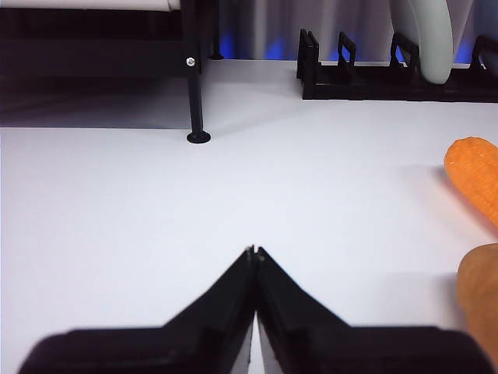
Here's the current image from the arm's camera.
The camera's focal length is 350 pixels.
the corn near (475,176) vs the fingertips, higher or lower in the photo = Higher.
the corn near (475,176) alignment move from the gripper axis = Right 19.2 cm; down 2.8 cm.
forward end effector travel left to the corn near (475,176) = 17.9 cm.
